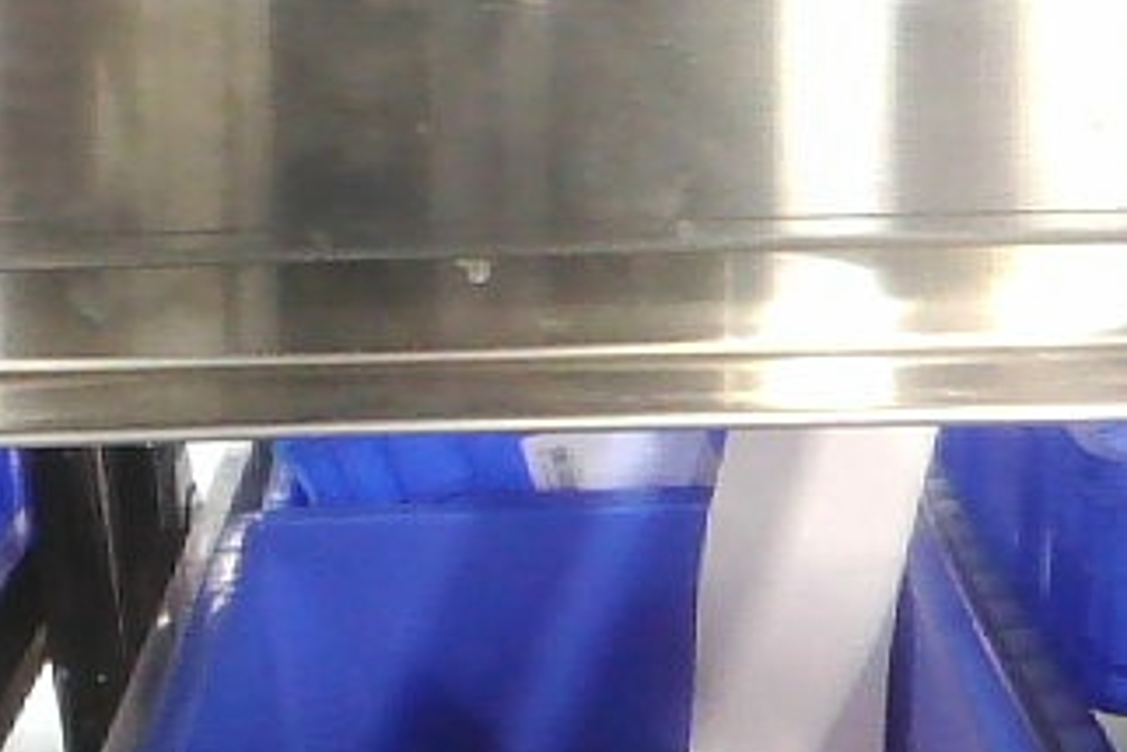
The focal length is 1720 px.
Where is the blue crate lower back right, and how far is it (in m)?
(1086, 505), 0.994 m
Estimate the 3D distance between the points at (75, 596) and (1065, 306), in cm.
107.8
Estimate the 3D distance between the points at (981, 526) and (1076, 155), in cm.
99.9
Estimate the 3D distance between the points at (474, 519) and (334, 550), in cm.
7.4
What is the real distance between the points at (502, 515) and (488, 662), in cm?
7.7
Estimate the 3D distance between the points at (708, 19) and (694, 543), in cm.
65.0
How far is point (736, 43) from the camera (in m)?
0.27
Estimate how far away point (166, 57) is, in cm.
26.4
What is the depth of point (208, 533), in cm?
121.3
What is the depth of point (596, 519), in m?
0.89
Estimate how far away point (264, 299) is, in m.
0.31
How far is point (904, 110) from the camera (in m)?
0.27
